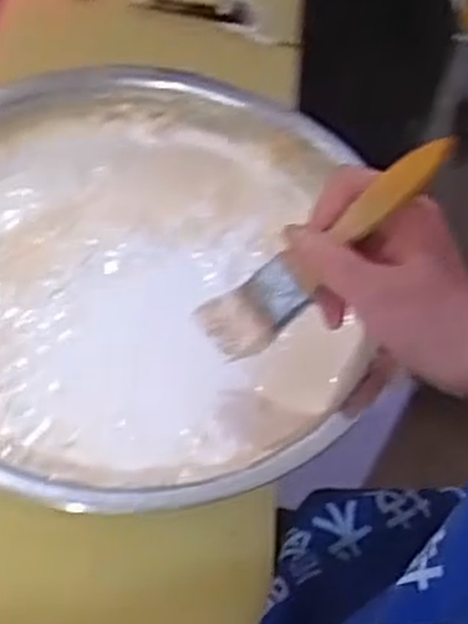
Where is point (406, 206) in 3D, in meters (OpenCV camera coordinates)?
(0.087, -0.052, 0.474)

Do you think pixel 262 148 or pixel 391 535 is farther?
pixel 262 148

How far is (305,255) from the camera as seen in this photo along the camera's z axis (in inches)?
18.91

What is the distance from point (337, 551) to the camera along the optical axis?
22.18 inches

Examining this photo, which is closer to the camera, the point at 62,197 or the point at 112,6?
the point at 62,197

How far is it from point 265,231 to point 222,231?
0.102ft

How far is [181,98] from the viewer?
0.647 meters

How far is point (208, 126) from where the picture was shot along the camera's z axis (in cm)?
64.8

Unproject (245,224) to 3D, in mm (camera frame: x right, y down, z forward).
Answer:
(7, -58, 619)

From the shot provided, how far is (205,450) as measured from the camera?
51.3cm

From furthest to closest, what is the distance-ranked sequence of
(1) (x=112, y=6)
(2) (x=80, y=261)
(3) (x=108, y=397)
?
(1) (x=112, y=6)
(2) (x=80, y=261)
(3) (x=108, y=397)

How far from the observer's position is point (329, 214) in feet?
1.587

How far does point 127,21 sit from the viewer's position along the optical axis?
0.857 metres

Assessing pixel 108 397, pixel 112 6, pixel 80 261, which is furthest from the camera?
pixel 112 6

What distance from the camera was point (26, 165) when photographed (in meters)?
0.630

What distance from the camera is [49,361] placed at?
21.04 inches

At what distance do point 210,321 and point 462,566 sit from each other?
8.75 inches

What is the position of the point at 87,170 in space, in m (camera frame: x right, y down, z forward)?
(-0.103, -0.098, 0.639)

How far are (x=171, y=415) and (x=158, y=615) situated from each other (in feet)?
0.409

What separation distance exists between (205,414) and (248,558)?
0.318ft

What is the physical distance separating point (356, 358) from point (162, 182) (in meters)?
0.202

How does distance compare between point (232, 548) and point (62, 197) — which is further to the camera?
point (62, 197)

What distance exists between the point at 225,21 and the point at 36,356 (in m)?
0.444
